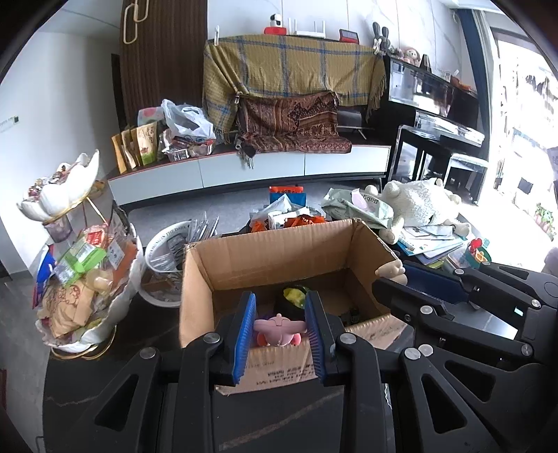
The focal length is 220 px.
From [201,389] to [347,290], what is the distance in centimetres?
30.7

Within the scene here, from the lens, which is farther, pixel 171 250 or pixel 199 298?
pixel 171 250

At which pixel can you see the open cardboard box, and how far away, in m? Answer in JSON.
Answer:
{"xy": [279, 251], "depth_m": 0.273}

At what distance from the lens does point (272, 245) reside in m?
0.27

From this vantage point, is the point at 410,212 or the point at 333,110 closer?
the point at 410,212

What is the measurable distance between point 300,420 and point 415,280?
0.23 meters

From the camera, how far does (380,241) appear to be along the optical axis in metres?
0.24

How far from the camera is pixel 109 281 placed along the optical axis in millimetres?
244

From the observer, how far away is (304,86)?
1143 millimetres

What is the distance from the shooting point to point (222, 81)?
101.8 centimetres

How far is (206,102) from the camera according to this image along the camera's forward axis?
1.10 meters

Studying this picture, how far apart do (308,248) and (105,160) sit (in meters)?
3.33

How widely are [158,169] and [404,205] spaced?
1.27m

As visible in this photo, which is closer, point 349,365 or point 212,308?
point 349,365

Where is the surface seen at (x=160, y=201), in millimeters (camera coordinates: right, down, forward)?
(-780, -266, 1243)

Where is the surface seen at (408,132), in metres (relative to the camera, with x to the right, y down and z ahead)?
(1.185, -1.008, 1.525)

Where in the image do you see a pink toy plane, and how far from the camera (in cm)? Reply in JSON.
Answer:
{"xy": [278, 329], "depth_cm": 11.3}

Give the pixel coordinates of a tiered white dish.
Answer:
(84, 279)

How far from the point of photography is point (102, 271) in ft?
0.80

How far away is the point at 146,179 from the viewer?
112.3 cm
